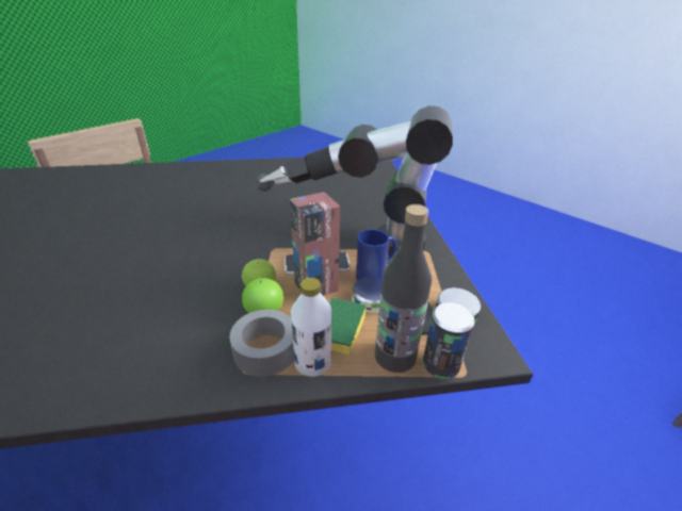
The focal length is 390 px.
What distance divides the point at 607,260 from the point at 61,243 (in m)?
2.71

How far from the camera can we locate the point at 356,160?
90.6cm

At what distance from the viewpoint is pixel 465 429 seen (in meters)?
1.47

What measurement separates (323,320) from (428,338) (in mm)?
184

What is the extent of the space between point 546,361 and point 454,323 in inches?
54.91

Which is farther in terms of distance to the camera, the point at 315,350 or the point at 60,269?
the point at 60,269

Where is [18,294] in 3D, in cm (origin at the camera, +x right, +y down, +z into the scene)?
(-68.0, 8.2, 83.0)

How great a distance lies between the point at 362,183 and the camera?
4.286 ft

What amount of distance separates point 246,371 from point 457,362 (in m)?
0.35

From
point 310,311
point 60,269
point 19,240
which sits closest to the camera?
point 310,311

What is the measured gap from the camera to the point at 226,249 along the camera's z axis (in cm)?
97.9

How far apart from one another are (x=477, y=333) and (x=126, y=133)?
1653 mm

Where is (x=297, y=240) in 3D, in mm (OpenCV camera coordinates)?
(-85, -30, 776)

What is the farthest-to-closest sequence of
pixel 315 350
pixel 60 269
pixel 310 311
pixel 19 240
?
pixel 19 240 > pixel 60 269 > pixel 315 350 > pixel 310 311

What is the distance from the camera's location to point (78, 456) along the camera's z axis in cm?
136.5

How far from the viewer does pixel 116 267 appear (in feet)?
2.99

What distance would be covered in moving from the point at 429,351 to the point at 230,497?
1.00m

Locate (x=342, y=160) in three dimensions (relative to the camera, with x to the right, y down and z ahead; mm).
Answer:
(4, -221, 913)

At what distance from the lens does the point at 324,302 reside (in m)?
0.61

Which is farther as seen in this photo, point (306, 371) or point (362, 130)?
point (362, 130)

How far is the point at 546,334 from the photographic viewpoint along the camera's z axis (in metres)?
1.88

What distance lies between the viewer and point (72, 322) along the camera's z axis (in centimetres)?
76.8
